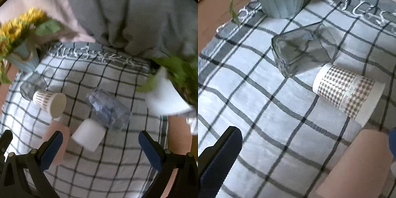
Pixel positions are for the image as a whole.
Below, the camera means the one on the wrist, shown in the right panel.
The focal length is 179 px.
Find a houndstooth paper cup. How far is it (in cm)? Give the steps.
Location: (348, 90)
Edge pixels: (316, 76), (375, 106)
Apparent span = sqrt((375 - 316)^2 + (106 - 76)^2) = 66 px
True span ≈ 9.3 cm
Distance = focal length * true span / apparent span = 179 * 9.3 / 66 = 25.2 cm
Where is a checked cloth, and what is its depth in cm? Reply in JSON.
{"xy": [248, 100], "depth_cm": 27.1}
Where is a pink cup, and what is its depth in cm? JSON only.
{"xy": [355, 173], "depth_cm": 17.7}
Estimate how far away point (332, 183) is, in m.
0.177
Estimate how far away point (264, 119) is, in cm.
25.8
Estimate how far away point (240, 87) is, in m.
0.279
